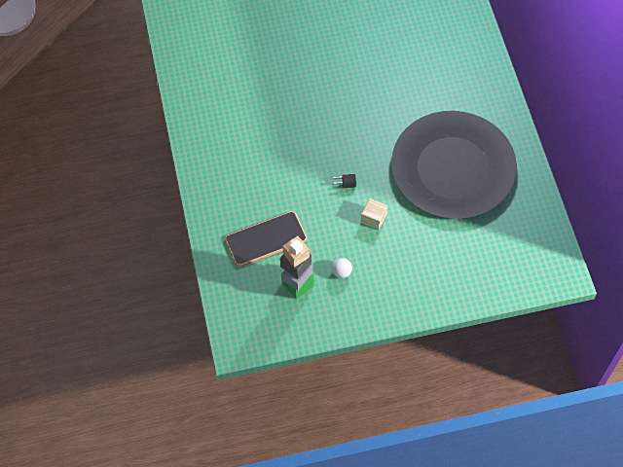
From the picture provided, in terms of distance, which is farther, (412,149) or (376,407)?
(376,407)

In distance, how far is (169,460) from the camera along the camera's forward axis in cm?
293.5

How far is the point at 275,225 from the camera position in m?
2.403

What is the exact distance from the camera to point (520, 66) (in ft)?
9.685

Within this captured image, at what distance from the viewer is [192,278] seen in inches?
124.42

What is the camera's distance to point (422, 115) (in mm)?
2528

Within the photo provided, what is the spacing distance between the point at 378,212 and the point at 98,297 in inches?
41.51

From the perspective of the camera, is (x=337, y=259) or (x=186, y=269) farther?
(x=186, y=269)

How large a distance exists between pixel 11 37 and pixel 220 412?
133.2 cm

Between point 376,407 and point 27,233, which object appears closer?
point 376,407

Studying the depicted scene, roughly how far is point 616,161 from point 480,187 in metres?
0.281

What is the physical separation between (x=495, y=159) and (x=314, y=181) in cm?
38.0

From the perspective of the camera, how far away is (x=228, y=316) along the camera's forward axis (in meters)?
2.322

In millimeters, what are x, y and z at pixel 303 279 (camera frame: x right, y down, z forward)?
(-16, 89, 2283)

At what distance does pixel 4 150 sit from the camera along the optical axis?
3350 mm

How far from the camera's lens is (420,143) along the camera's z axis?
97.89 inches

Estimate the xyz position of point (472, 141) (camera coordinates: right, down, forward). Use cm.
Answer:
(33.9, -19.3, 249.1)
